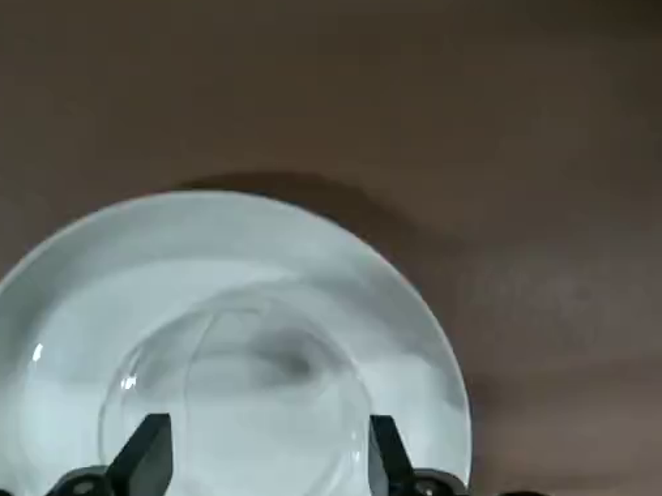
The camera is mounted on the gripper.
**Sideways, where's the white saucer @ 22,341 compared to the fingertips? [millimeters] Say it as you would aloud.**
Left by ninety-three millimetres.

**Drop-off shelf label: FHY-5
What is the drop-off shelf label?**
FHY-5

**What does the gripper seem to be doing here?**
handling a clear object over a plate

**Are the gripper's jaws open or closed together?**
The jaws are spread apart.

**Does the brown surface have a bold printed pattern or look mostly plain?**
mostly plain

